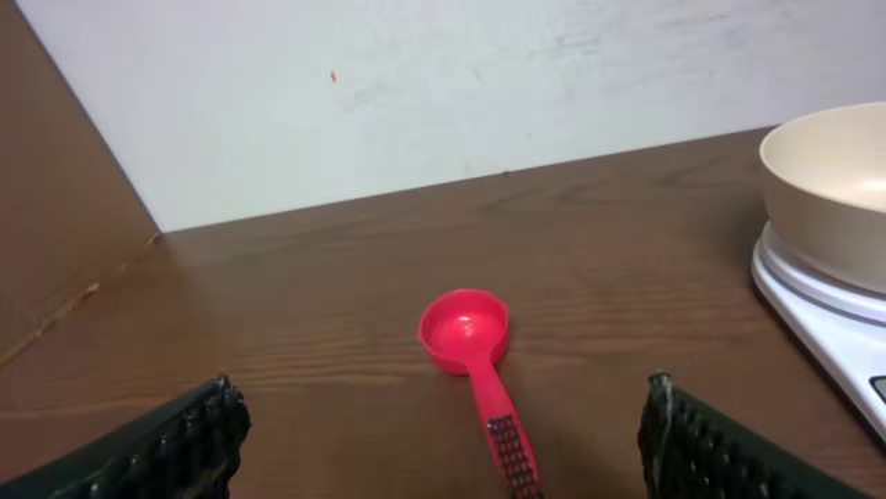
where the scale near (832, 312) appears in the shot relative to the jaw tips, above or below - above
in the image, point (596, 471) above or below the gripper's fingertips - below
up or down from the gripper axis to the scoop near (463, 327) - down
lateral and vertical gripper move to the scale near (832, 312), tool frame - 23.3 centimeters right, 7.9 centimeters down
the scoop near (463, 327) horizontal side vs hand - right
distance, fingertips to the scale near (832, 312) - 29.0 centimeters
